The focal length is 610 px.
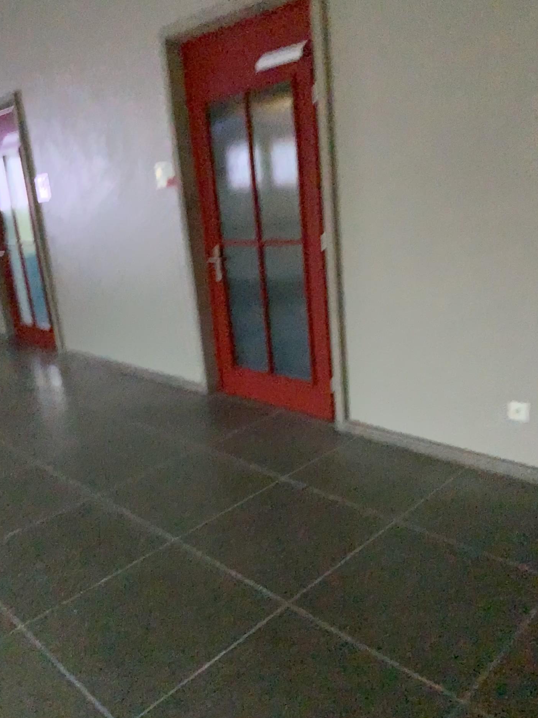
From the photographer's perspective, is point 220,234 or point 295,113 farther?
point 220,234

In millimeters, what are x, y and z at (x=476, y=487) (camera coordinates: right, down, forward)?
(961, 594, 2837)

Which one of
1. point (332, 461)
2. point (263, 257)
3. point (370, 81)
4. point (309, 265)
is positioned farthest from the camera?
point (263, 257)

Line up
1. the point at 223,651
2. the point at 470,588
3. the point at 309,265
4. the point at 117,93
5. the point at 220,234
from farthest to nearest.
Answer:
the point at 117,93 > the point at 220,234 > the point at 309,265 > the point at 470,588 > the point at 223,651

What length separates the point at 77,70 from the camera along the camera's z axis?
475cm

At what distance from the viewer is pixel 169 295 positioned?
4628 millimetres

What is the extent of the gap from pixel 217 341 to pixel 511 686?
3.05 m

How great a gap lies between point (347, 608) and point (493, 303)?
1507mm

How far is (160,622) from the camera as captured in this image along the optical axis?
2.13 meters

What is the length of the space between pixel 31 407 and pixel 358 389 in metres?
2.52

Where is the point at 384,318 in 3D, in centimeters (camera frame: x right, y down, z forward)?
(62, -22, 327)

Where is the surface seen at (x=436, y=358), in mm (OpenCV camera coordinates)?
(846, -4, 3093)

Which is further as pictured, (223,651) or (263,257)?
(263,257)

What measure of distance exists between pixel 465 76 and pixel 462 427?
1.63 m

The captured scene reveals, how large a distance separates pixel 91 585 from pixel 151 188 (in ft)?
9.79

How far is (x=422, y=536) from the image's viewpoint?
2.48 metres

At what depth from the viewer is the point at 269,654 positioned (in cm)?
194

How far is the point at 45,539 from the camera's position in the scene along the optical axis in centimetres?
273

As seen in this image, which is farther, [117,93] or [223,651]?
[117,93]

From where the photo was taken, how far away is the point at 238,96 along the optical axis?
3.70 m

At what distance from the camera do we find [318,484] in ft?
9.88

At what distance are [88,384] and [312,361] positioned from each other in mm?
2122

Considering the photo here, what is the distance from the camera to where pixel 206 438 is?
3.69 meters
